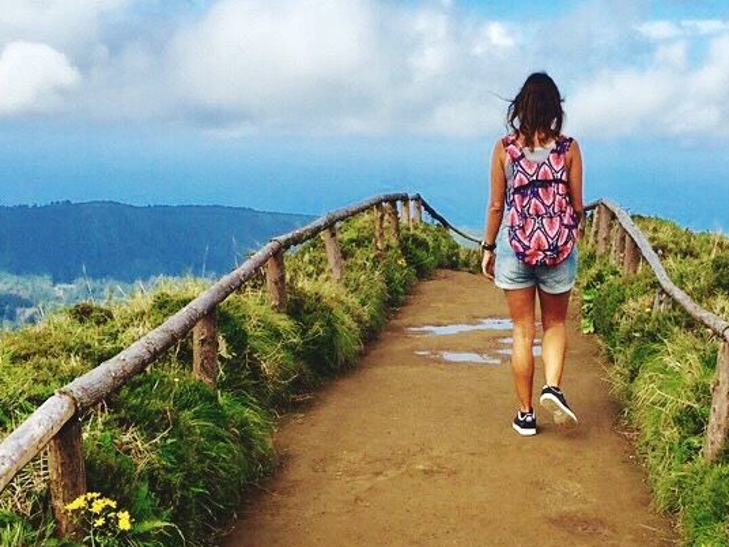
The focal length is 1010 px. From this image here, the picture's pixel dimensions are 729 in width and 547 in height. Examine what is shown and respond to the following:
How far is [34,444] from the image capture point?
454cm

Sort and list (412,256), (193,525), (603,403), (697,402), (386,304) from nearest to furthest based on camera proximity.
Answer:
(193,525) → (697,402) → (603,403) → (386,304) → (412,256)

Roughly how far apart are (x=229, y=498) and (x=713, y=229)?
12.8 m

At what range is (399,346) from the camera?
12.0m

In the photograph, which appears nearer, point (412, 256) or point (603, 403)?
point (603, 403)

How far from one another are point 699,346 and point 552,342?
1.41m

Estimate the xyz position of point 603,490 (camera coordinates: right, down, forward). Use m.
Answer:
(1.76, 1.60, 7.17)

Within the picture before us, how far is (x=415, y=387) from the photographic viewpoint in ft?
32.6

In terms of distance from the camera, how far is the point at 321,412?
8984 millimetres

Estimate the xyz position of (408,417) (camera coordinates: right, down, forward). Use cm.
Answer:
(41, 128, 886)

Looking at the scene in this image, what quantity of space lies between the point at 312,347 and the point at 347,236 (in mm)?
7320

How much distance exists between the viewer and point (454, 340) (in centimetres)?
1252

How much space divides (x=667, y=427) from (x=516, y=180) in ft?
7.33

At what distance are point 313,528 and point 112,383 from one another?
68.8 inches

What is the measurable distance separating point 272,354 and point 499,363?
118 inches

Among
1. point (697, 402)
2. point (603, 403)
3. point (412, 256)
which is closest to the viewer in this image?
point (697, 402)

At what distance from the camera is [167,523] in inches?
215

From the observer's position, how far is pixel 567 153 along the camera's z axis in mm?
7529

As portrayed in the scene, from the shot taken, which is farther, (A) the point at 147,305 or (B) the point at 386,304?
(B) the point at 386,304

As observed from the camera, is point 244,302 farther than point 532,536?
Yes

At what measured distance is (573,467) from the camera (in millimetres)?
7586

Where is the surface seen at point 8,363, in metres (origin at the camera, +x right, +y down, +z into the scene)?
(-2.40, 0.64, 7.18)

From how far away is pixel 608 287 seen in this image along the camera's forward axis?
1248 cm
